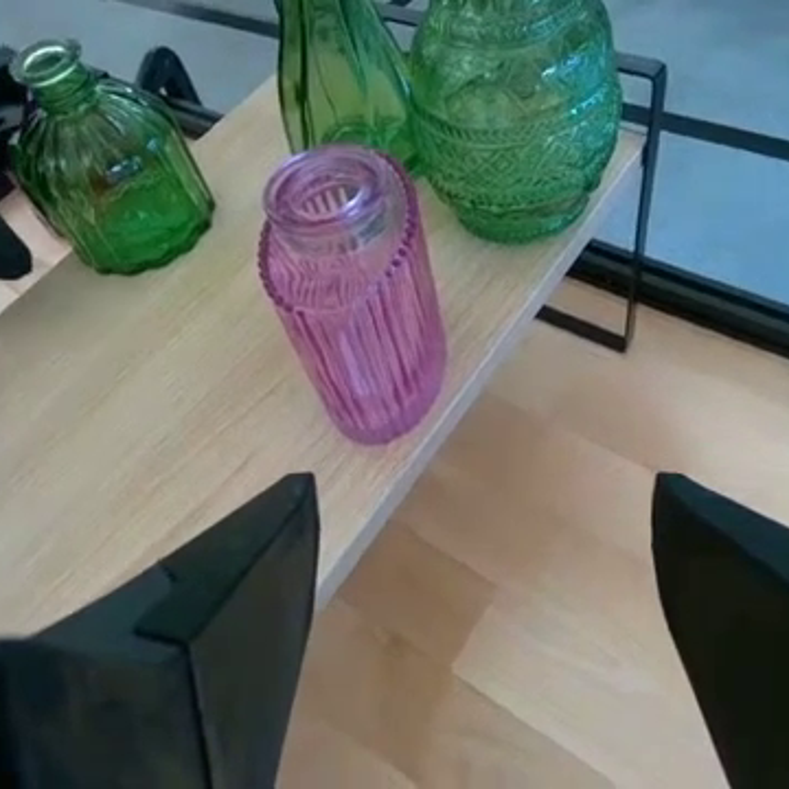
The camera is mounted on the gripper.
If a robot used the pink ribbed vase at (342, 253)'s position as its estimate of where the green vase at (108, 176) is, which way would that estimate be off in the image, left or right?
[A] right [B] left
[A]

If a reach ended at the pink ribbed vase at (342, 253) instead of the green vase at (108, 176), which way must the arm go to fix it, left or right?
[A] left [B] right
[A]

